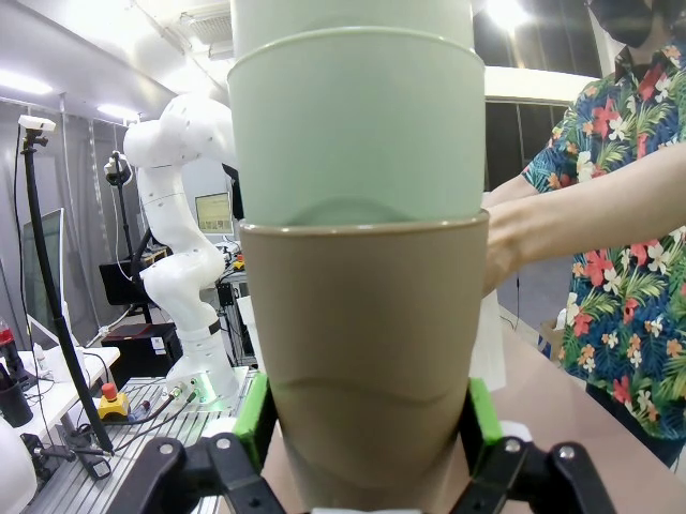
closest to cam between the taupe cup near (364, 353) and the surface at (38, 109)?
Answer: The taupe cup near (364, 353).
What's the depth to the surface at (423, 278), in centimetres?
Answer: Around 9.3 cm.
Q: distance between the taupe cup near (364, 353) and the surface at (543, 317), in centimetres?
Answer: Around 318.6 cm.
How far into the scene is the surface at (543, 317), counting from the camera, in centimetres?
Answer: Around 281.2 cm.
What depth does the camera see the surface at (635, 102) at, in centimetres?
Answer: Around 45.8 cm.
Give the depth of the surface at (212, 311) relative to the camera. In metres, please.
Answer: Around 0.943 m.
